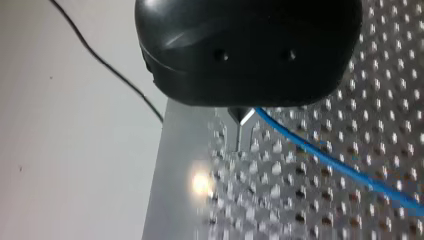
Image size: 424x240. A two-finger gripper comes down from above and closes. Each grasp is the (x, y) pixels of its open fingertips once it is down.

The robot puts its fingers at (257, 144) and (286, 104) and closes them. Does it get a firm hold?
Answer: Yes

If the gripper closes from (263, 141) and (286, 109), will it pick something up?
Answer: Yes

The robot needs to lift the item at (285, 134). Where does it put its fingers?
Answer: [[263, 119], [327, 160]]

